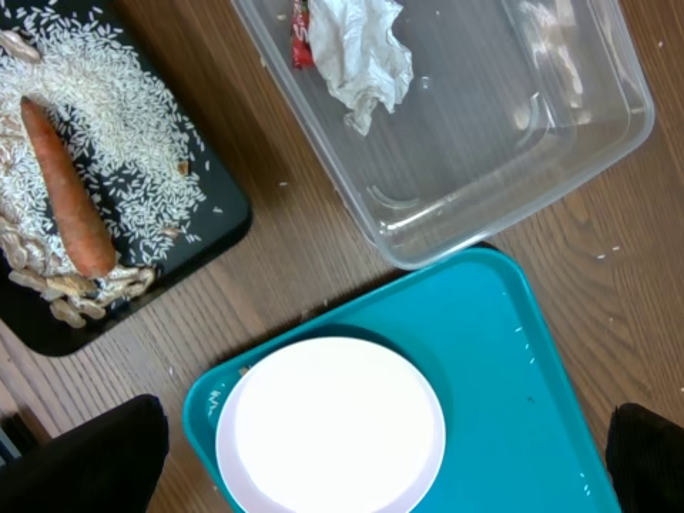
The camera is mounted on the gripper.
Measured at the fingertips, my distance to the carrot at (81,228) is 30.5 cm.
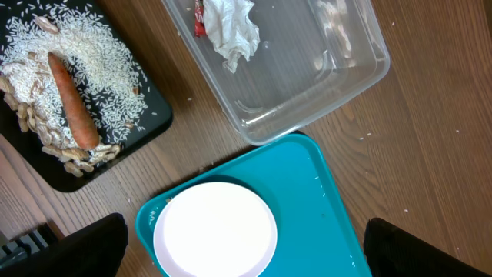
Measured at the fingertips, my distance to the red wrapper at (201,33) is 28.9 cm.
